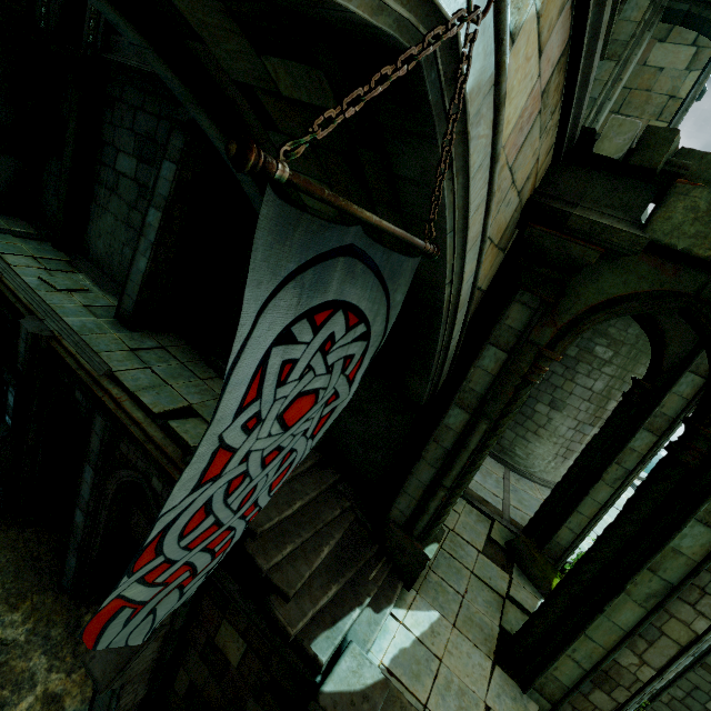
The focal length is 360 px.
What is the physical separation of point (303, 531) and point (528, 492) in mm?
9652

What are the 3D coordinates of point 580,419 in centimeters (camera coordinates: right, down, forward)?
(815, 231, 1288)

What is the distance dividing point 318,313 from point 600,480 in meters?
9.48

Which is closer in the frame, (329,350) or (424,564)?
(329,350)

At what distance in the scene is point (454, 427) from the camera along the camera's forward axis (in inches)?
244

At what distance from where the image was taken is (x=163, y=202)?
333 inches

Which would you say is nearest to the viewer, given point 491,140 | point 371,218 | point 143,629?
point 371,218

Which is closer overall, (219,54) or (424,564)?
(219,54)

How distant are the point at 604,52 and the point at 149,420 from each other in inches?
361

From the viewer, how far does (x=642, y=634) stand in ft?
17.0

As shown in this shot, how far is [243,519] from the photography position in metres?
3.31

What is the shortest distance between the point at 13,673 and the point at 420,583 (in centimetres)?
832

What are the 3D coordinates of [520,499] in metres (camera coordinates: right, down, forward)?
(5.54, 4.83, 11.93)

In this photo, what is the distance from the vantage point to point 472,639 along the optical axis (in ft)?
21.4

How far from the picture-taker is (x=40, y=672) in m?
7.29

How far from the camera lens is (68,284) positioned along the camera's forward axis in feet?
32.3

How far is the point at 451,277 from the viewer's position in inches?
162

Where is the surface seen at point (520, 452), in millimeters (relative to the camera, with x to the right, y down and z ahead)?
(6337, 3734, 13656)

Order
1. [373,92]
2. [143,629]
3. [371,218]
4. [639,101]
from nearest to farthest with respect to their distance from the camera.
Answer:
[373,92] < [371,218] < [143,629] < [639,101]

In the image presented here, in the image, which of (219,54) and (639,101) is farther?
(639,101)

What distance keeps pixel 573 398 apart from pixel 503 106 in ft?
41.6

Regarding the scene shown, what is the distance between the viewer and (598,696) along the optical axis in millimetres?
5527

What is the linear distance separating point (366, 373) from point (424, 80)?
582 cm
